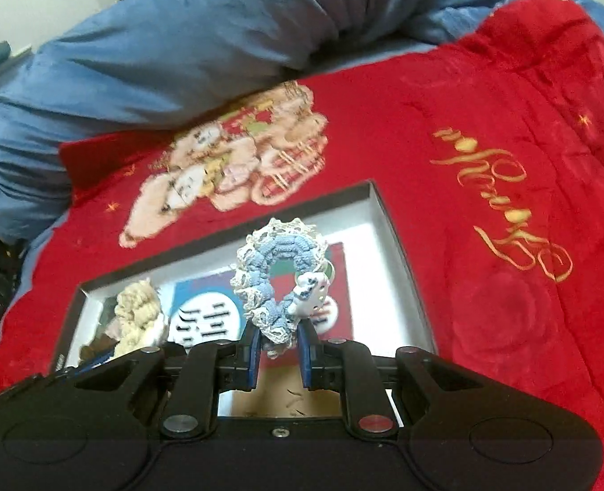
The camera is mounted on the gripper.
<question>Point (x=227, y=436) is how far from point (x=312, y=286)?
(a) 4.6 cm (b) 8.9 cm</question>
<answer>b</answer>
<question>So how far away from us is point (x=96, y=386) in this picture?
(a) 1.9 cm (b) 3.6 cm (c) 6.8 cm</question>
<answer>c</answer>
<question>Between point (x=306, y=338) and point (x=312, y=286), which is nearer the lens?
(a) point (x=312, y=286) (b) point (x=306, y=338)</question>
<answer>b</answer>
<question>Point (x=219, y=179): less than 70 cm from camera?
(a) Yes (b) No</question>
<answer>a</answer>
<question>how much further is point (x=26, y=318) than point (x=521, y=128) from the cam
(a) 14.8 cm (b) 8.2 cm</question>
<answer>b</answer>
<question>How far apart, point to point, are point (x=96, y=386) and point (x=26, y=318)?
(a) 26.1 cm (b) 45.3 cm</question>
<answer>b</answer>
